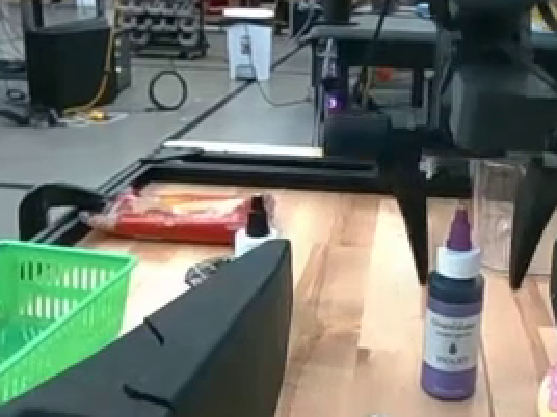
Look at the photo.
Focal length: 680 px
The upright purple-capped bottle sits 39.9 centimeters from the camera.
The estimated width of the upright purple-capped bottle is 3.2 centimeters.
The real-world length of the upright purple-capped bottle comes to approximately 12.1 centimeters.
